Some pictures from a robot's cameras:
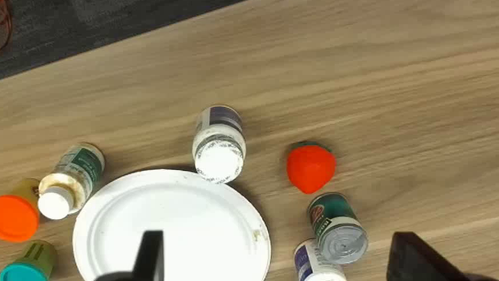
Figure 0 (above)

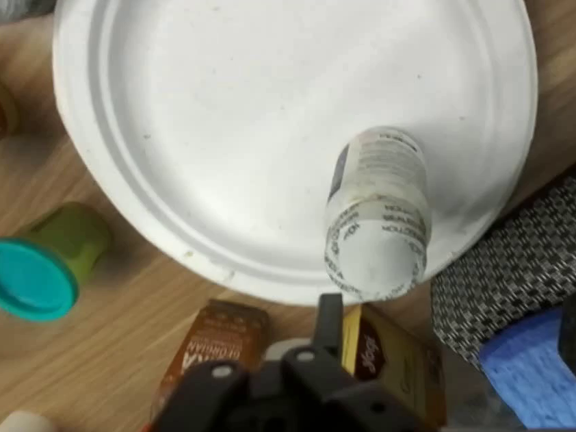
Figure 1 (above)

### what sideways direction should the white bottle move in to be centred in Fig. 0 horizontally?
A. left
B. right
B

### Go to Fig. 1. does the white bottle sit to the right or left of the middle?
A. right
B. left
A

